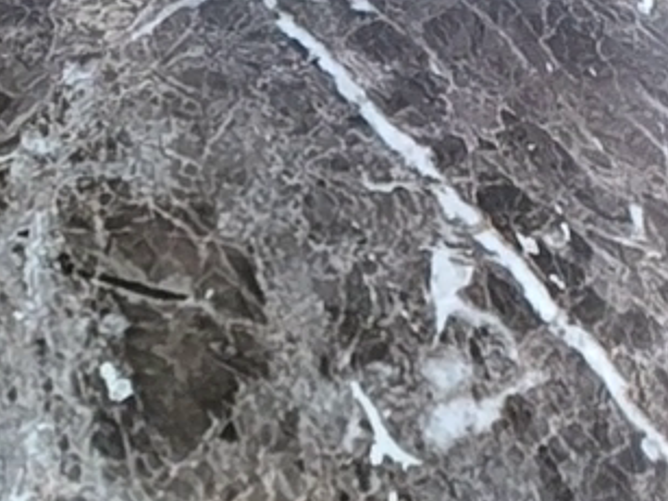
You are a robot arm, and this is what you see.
Give the depth of pixel (438, 325) relative to the camera. I need it in cm. Tell me briefly.
Answer: Pixel (438, 325) sits 13.9 centimetres from the camera.
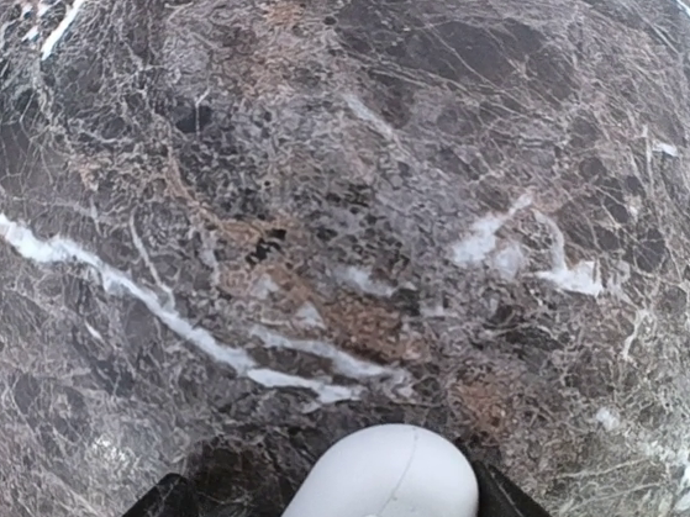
Give the depth of pixel (370, 249) relative to the camera. I need it in cm. Tell me briefly.
Answer: Pixel (370, 249) sits 10.1 centimetres from the camera.
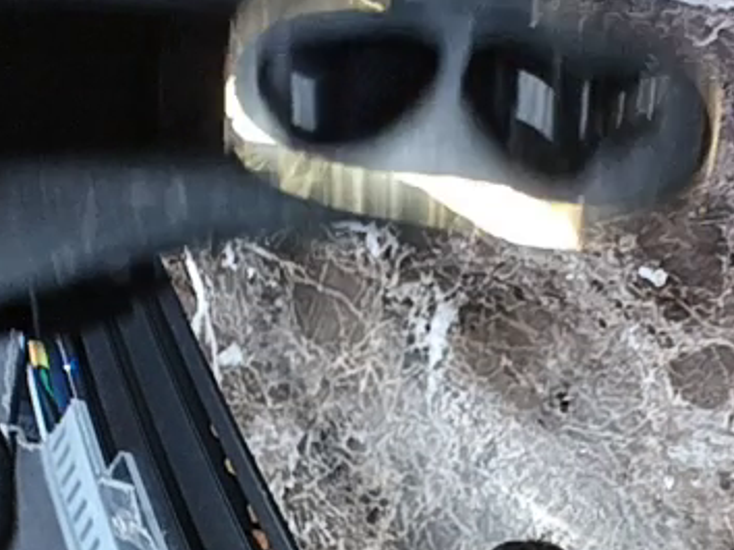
Give the depth of pixel (407, 61) relative to the camera. I need it in cm. Tell me briefly.
Answer: Pixel (407, 61) sits 7.3 centimetres from the camera.
